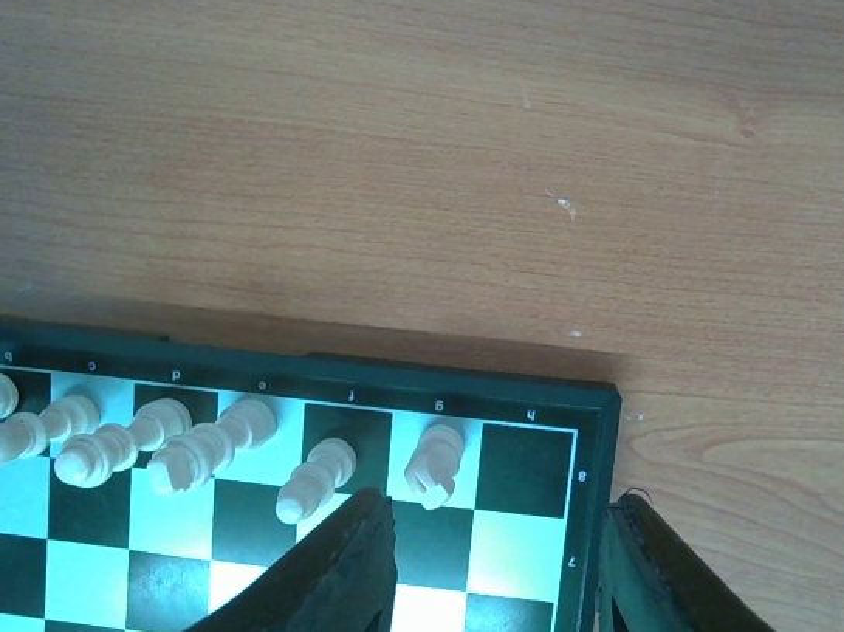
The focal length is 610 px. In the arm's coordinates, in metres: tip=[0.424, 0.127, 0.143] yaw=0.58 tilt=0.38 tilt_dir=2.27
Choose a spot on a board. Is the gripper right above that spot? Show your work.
Board: pixel (115, 566)
Spot straight below the gripper: (520, 383)
Error right in the picture ≈ -0.151 m
Error up in the picture ≈ -0.071 m
Picture right, in the arm's axes = (cos(yaw), sin(yaw)) = (cos(0.58), sin(0.58)) = (0.836, 0.548)
Picture up, in the arm's axes = (-sin(yaw), cos(yaw)) = (-0.548, 0.836)
Move = error right × picture right + error up × picture up = -0.151 × (0.836, 0.548) + (-0.071) × (-0.548, 0.836) = (-0.087, -0.142) m
Target = tip + move = (0.424, 0.127) + (-0.087, -0.142) = (0.337, -0.015) m
Length of the move = √((-0.087)² + (-0.142)²) = 0.167 m
Lined up (within 0.02 m)? 0.167 ≥ 0.02, so no
